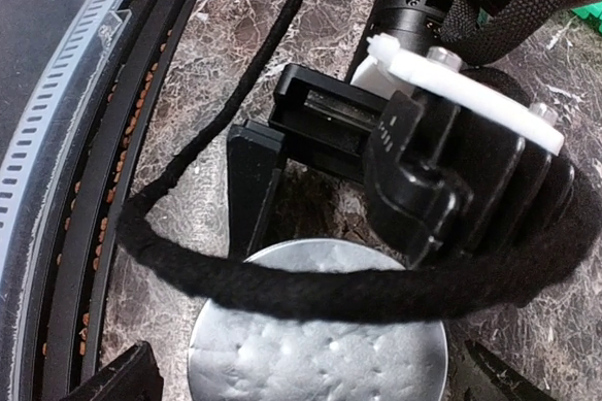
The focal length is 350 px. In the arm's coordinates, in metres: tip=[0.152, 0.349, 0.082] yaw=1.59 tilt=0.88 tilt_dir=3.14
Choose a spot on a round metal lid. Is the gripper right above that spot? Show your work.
Round metal lid: at (265, 374)
Spot straight below the gripper: (305, 365)
Offset right in the picture ≈ -0.012 m
Offset up in the picture ≈ -0.003 m
Picture right, in the arm's axes = (cos(yaw), sin(yaw)) = (cos(1.59), sin(1.59)) = (-0.019, 1.000)
Picture up, in the arm's axes = (-sin(yaw), cos(yaw)) = (-1.000, -0.019)
Move = offset right · picture right + offset up · picture up = -0.012 · (-0.019, 1.000) + (-0.003) · (-1.000, -0.019) = (0.003, -0.012) m
Target = tip + move = (0.152, 0.349) + (0.003, -0.012) = (0.155, 0.337) m
Length of the move = √(0.003² + (-0.012)²) = 0.012 m
Lined up (within 0.02 m)? 0.012 < 0.02, so yes
